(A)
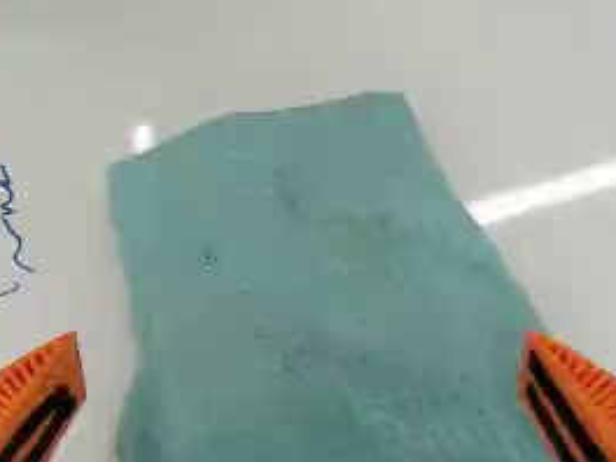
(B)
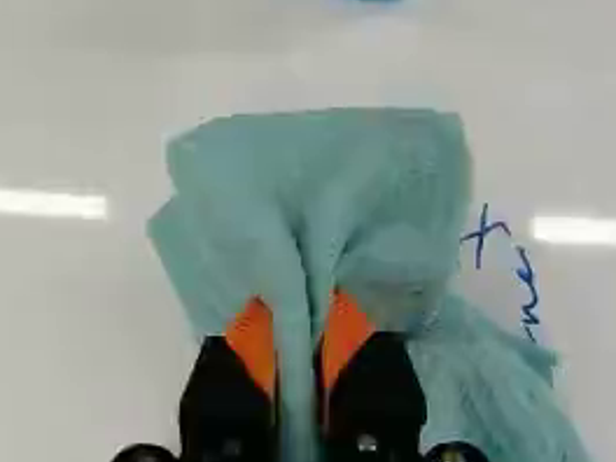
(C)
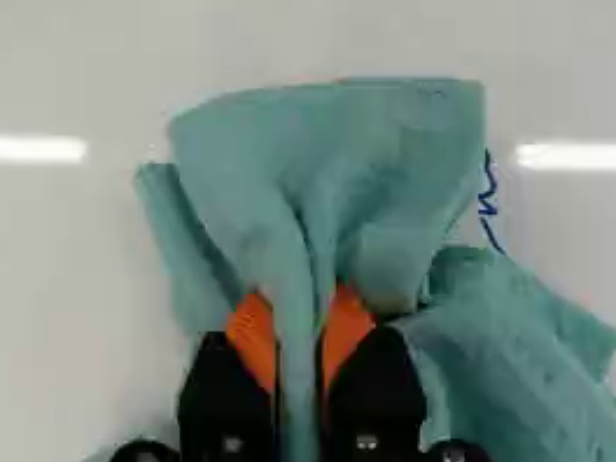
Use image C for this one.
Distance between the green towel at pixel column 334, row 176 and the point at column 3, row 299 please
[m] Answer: 0.148m
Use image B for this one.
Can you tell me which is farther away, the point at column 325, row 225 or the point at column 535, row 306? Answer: The point at column 535, row 306
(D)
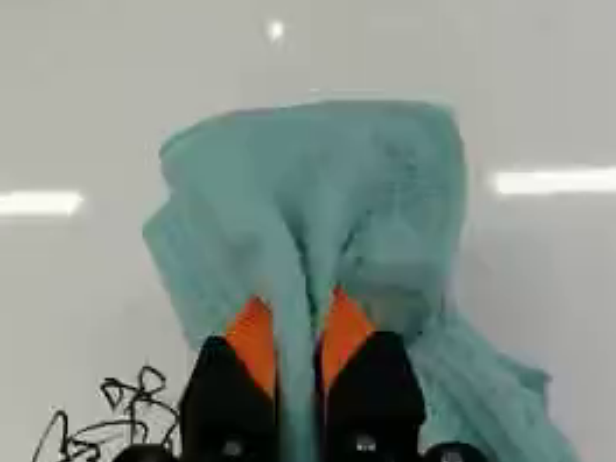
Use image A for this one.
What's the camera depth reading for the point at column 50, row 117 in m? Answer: 0.343m
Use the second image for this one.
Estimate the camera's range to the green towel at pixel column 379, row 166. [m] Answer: 0.166m
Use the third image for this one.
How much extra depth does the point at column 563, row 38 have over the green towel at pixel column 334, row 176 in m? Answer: 0.078m
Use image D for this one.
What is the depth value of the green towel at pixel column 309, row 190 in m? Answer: 0.161m
